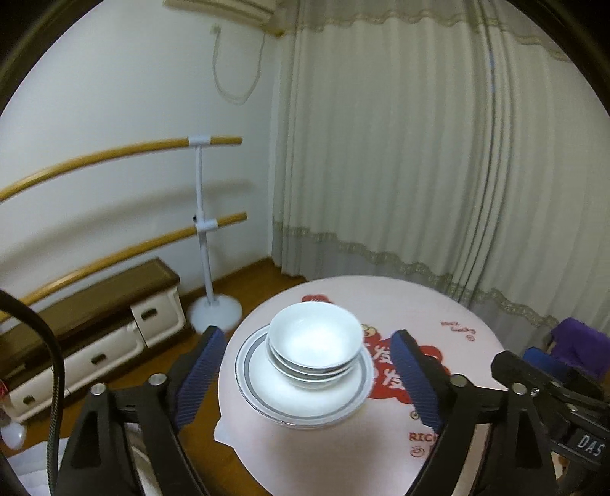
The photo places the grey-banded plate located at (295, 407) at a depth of 30.9 centimeters.
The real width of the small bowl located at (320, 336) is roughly 12.9 centimeters.
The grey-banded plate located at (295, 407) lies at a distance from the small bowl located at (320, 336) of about 11.1 centimeters.
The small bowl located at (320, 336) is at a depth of 33.4 centimeters.
